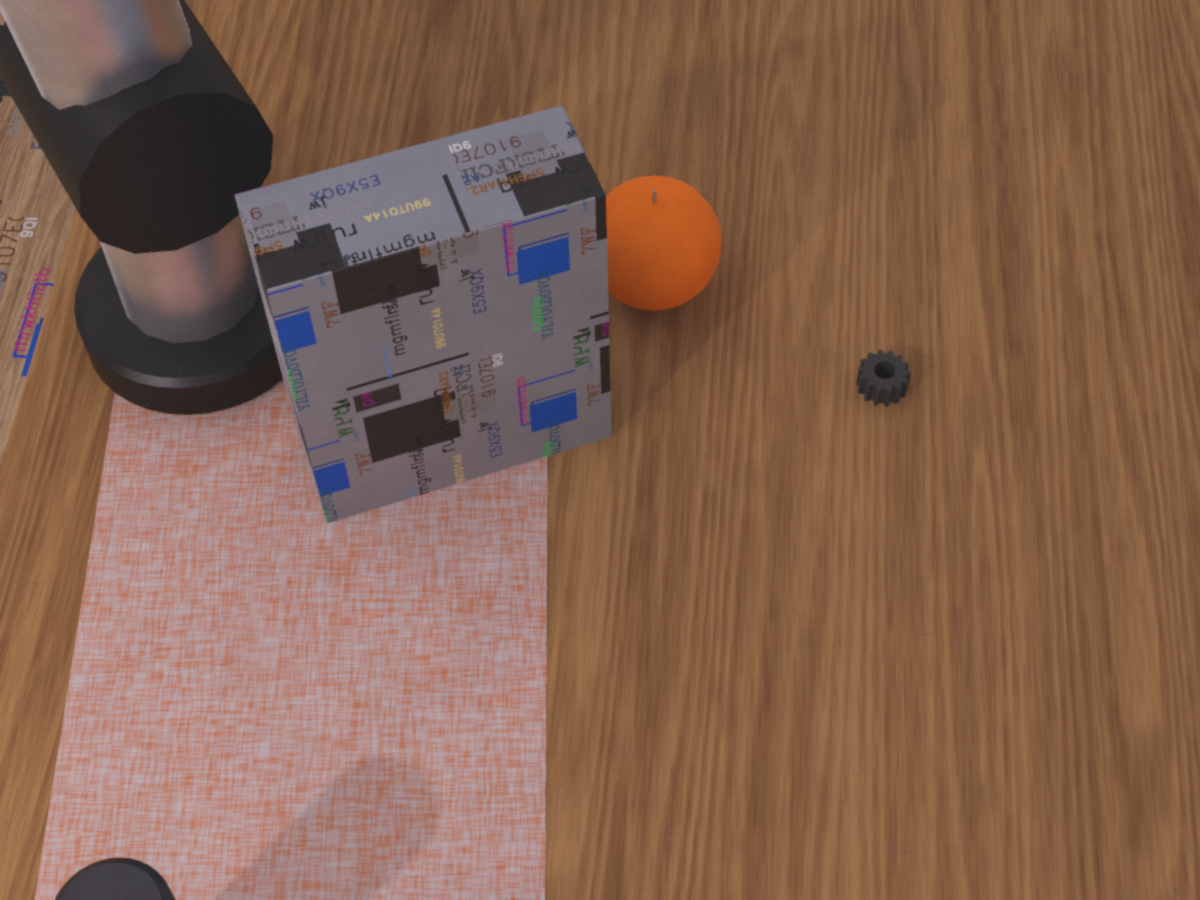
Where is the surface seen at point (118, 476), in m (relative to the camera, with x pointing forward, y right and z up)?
(1.098, -0.275, -0.015)

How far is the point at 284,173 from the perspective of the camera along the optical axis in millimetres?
1225

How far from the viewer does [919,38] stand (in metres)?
1.281

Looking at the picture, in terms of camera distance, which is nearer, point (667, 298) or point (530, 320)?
point (530, 320)

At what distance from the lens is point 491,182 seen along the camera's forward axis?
0.938m

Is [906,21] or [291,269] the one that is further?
[906,21]

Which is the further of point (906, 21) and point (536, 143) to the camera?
point (906, 21)

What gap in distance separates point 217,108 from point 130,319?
0.204m

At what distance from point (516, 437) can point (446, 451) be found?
0.134 ft

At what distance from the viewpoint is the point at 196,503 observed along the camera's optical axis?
3.567ft

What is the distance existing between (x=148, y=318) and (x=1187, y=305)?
2.007 feet

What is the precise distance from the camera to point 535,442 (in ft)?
3.557

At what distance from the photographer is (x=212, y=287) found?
107.7 cm

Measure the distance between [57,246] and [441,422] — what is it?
49.43 inches

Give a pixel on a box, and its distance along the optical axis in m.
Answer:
[438, 308], 0.958 m

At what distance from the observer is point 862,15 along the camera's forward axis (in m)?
1.294

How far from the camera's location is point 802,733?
100.3 centimetres

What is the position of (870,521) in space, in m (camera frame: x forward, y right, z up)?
(1.074, 0.151, -0.040)
